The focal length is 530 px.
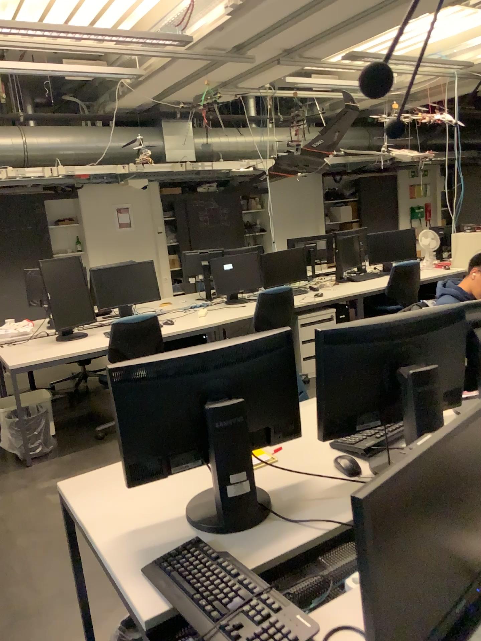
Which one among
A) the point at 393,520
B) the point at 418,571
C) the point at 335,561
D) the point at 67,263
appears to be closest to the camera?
the point at 393,520

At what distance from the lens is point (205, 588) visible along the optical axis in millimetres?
1174

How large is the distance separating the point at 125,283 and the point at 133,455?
10.6 feet

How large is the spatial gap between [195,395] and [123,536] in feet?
1.39

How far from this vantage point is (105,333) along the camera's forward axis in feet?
13.4

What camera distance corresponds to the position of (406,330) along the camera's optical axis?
164cm

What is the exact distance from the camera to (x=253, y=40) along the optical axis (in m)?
3.88

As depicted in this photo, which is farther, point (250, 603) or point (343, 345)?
point (343, 345)

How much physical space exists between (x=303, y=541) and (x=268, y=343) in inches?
21.3

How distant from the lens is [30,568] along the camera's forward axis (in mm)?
2510

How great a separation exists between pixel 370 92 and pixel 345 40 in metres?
3.84

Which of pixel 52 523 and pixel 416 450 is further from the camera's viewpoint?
pixel 52 523

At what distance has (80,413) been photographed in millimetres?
4258

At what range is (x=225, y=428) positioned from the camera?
4.60ft

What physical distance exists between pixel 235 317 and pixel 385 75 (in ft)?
12.9

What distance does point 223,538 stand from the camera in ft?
4.55

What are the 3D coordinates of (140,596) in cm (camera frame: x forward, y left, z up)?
(123, 23, -65)

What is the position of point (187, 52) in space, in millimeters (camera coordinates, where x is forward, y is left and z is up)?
(4219, 408, 2069)

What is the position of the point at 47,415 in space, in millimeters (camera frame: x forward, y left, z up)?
(3822, 1377, -734)

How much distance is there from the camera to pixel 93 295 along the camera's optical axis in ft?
14.6

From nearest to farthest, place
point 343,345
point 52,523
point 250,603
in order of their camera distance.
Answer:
1. point 250,603
2. point 343,345
3. point 52,523

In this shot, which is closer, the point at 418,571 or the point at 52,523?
the point at 418,571

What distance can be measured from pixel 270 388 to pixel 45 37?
2960 mm
